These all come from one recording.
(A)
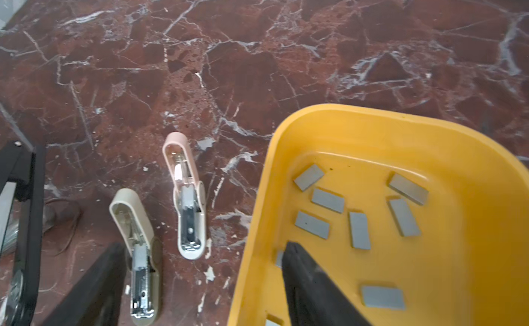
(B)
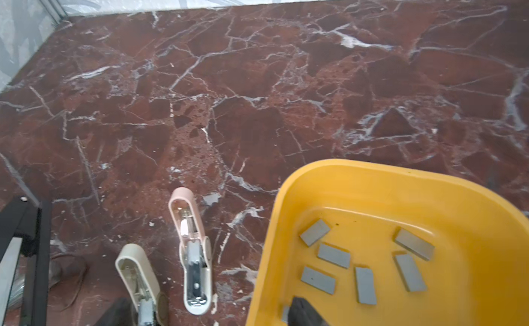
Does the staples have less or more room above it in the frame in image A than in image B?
less
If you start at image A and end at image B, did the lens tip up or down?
up
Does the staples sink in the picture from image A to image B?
yes
